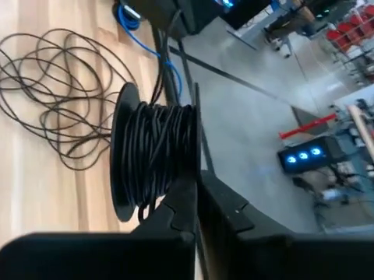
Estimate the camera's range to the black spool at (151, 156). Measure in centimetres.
approx. 12.0 cm
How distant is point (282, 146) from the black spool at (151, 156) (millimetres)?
approx. 2906 mm
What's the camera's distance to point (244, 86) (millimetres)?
approx. 2731 mm
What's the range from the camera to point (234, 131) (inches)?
approx. 88.0 in
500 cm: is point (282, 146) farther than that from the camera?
no
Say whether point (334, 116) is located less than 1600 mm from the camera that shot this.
no
